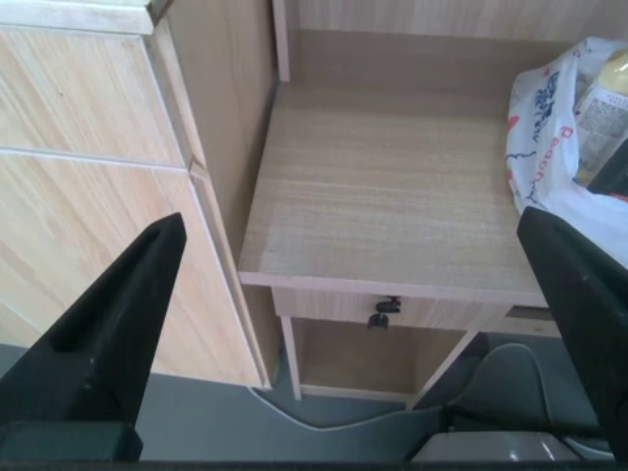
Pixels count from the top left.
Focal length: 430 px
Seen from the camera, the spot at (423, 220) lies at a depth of forty-nine centimetres.
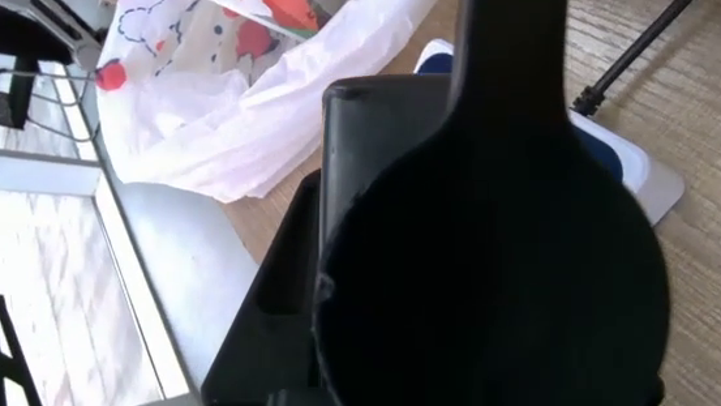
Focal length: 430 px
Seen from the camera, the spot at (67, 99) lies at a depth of two hundred eighty-seven centimetres.
